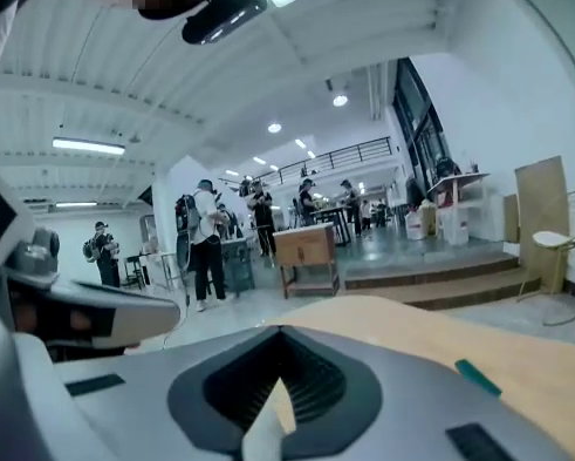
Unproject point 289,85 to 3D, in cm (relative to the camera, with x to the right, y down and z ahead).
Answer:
(4.6, -190.3, 195.5)

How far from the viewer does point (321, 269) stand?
6.744 feet

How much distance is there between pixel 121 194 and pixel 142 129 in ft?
9.198

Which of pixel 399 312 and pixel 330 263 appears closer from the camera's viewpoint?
pixel 399 312

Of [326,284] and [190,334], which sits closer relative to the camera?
[190,334]

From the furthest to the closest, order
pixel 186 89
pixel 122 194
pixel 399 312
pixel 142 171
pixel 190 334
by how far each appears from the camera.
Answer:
pixel 122 194 > pixel 142 171 > pixel 186 89 > pixel 190 334 > pixel 399 312

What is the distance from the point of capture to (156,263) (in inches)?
118.35

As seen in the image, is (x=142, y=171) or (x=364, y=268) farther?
(x=142, y=171)

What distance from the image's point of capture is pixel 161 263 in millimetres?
3008

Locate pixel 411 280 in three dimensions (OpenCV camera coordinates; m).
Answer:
(1.128, 0.445, 1.385)

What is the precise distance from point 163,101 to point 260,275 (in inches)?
111.97

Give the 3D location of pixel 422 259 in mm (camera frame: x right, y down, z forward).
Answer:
(1426, 296, 1605)

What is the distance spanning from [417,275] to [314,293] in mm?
1093

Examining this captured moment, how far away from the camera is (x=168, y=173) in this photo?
3392 millimetres

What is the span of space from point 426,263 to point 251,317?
6.113 ft

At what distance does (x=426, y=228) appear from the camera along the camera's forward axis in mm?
2468

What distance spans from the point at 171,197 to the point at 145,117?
1946 mm

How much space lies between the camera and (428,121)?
314.9 cm

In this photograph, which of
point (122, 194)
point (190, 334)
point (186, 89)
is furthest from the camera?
point (122, 194)

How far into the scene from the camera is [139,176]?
3453mm

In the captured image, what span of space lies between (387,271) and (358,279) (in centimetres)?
32.3

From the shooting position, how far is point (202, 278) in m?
2.017

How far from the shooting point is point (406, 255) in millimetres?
1779
